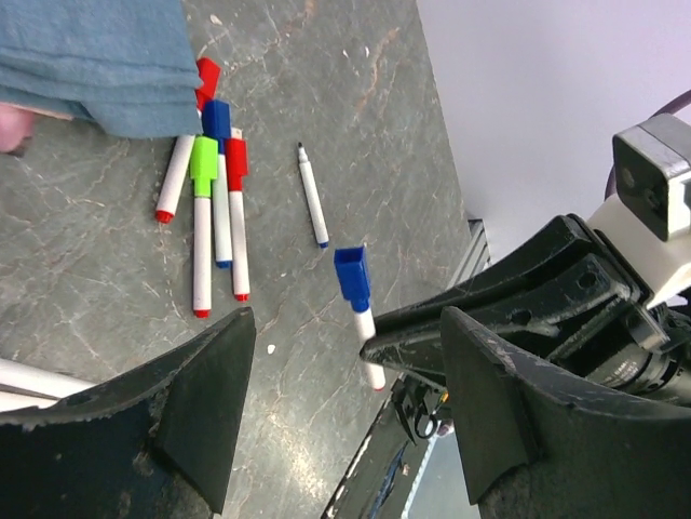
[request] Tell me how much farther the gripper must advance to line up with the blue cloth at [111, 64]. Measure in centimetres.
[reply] 9.9cm
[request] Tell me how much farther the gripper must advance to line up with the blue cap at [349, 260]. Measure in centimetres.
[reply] 3.6cm
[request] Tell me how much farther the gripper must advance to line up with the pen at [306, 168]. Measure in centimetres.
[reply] 19.1cm
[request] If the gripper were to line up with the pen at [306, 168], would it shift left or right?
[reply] left
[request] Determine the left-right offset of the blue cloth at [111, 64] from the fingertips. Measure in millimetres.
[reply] 100mm left
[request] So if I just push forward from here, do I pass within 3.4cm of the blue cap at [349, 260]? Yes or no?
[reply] yes
